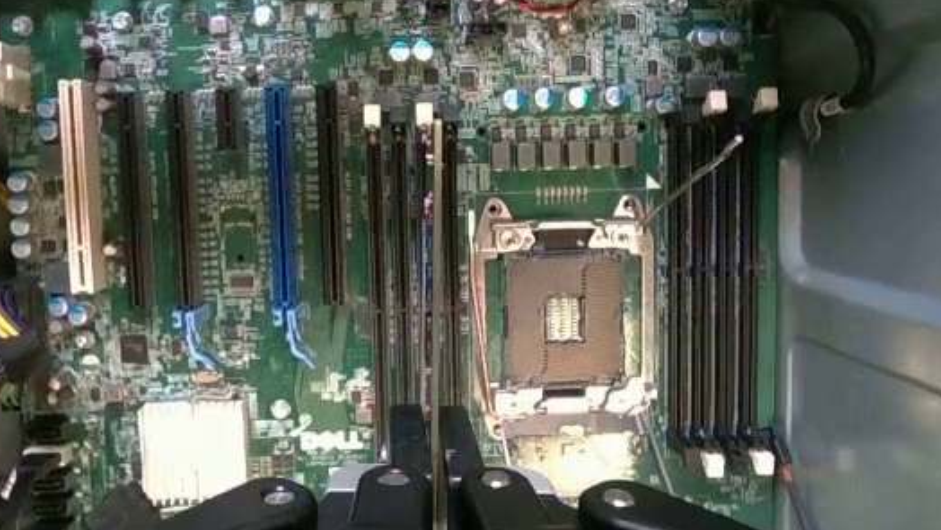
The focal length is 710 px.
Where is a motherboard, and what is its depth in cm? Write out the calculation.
Pixel: (309, 209)
Opposite edges: (13, 216), (775, 222)
Size in the image = √((775 − 13)² + (222 − 216)²) = 762 px
Physical size ≈ 32.0 cm
Depth = focal length × physical size ÷ size in the image = 710 × 32.0 ÷ 762 = 29.8 cm
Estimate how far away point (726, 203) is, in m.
0.292
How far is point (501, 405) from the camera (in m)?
0.299
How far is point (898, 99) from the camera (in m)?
0.228
